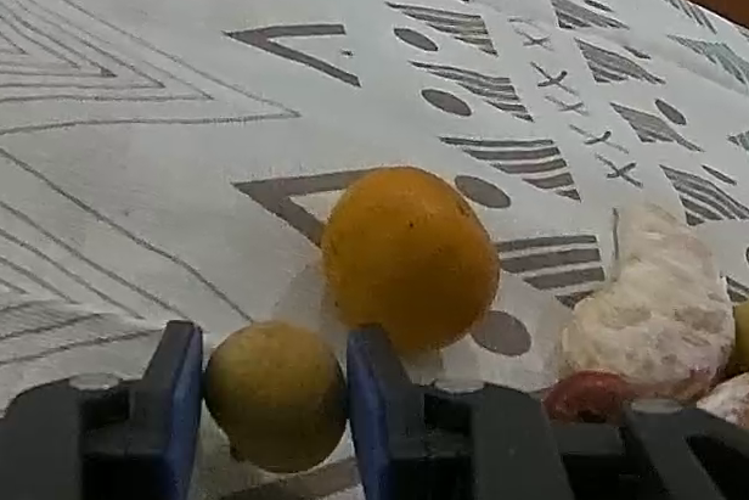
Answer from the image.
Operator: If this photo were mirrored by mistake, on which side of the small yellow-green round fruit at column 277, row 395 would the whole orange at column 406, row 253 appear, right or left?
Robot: Left.
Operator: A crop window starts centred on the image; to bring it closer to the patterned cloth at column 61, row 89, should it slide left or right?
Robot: Left.
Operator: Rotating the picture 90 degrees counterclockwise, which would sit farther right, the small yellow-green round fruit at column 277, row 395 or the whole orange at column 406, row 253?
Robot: The small yellow-green round fruit.
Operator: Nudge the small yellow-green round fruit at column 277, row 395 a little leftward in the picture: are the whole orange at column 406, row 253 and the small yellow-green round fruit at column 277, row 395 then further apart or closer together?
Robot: Further apart.
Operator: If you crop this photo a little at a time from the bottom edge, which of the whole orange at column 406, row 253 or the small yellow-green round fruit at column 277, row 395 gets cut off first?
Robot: The small yellow-green round fruit.
